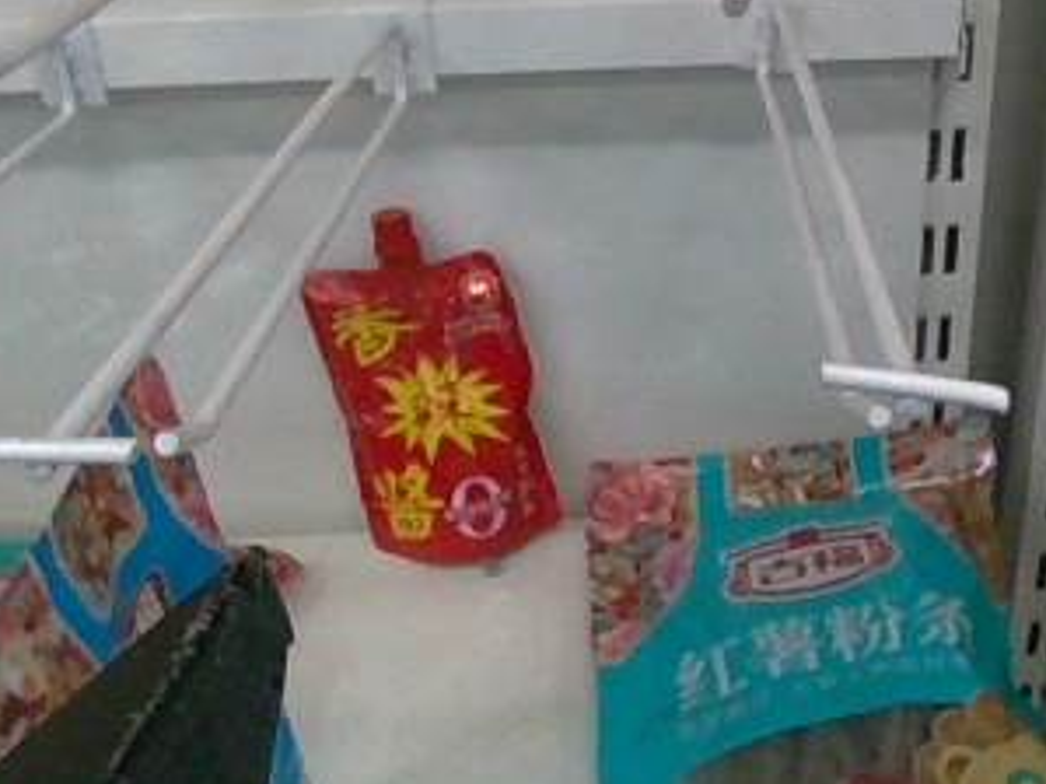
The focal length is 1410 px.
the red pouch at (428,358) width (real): 9.0 centimetres.
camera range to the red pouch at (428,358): 64.4 centimetres.
